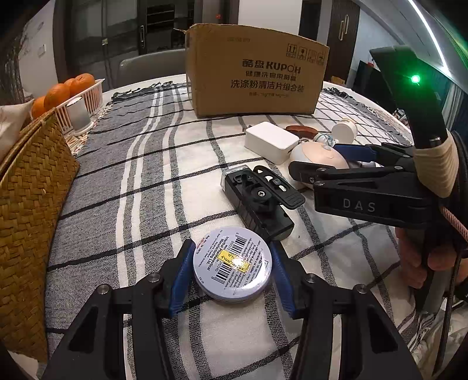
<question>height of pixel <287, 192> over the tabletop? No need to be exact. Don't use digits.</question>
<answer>Five centimetres.</answer>
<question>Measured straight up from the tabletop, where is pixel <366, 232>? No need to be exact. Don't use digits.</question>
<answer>Zero centimetres.</answer>
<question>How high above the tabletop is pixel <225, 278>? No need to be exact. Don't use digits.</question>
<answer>Two centimetres.</answer>
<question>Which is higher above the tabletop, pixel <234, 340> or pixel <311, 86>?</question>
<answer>Pixel <311, 86>.</answer>
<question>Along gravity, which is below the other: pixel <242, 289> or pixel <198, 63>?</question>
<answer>Pixel <242, 289>.</answer>
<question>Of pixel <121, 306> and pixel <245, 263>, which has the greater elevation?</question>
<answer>Pixel <121, 306>.</answer>
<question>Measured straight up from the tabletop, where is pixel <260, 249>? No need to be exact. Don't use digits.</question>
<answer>Two centimetres.</answer>
